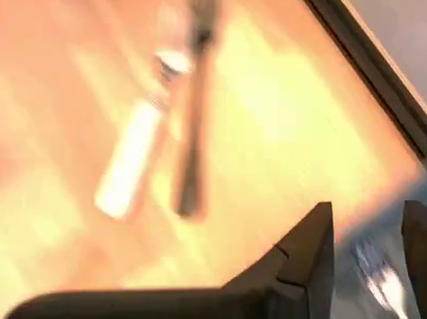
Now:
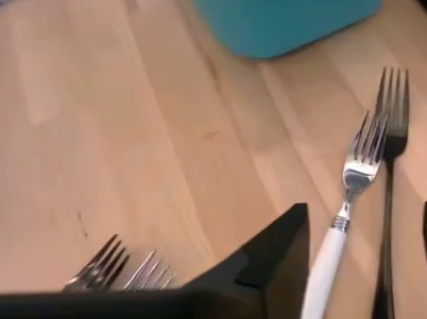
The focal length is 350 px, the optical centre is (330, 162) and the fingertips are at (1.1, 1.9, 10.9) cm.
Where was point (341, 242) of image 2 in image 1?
[159, 121]
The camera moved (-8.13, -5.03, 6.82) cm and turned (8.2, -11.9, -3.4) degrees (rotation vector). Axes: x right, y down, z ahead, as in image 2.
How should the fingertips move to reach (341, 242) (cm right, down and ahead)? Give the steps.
Match in image 1: (159, 121)
Lens distortion: small
Without the rotation = (159, 121) rotated by (-8.2, 11.9, 3.4) degrees = (244, 165)
Parallax in x = 244 − 341 = -97 px
Pixels from centre = 244 − 330 = -86 px
Depth = (focal length × move right − pixels from centre × move ahead) / parallax = (350 × (-8.13) − (-86) × 6.82) / (-97) = (-2845.5 − (-586.52)) / (-97) = -2258.98 / (-97) = 23.3 cm
Right of the camera = (x − centre x) × depth / focal length = (341 − 330) × 23.3 / 350 = 0.7 cm
Down from the camera = (y − centre y) × depth / focal length = (242 − 162) × 23.3 / 350 = 5.3 cm
Offset = (right, down, depth) − fingertips = (0.7, 5.3, 23.3) − (1.1, 1.9, 10.9) = (-0.4, 3.4, 12.4) cm
Between the fingers? no
